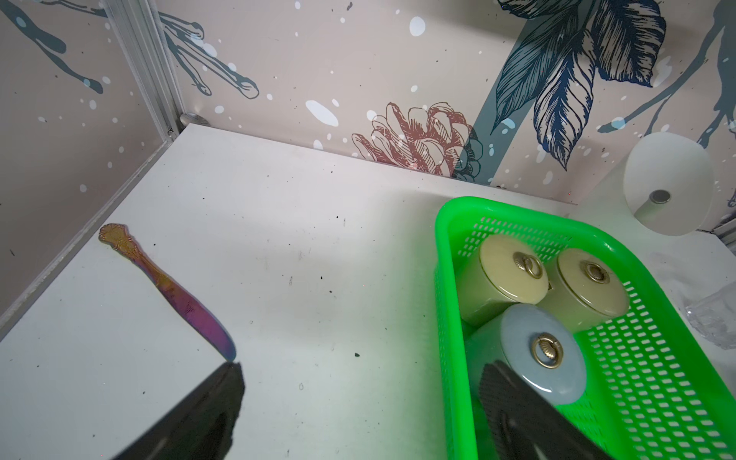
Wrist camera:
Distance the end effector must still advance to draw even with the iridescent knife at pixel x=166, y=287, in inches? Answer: 6.5
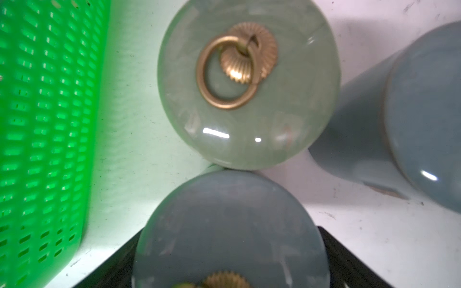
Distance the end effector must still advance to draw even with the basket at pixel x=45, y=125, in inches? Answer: 1.4
